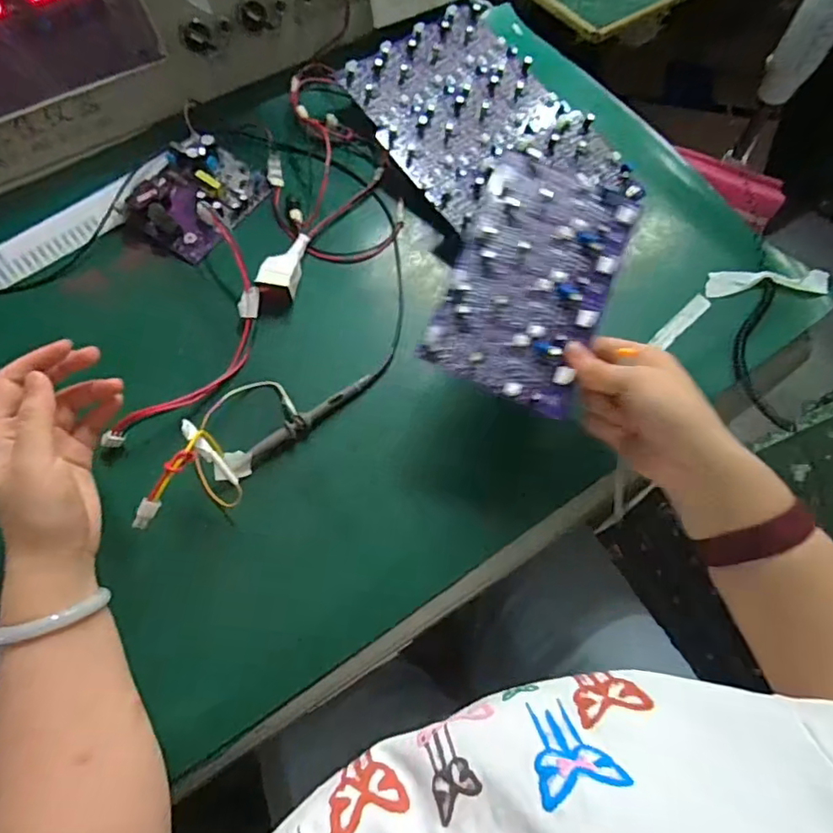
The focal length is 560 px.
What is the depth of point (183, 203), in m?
0.529
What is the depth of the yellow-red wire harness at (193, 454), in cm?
41.1
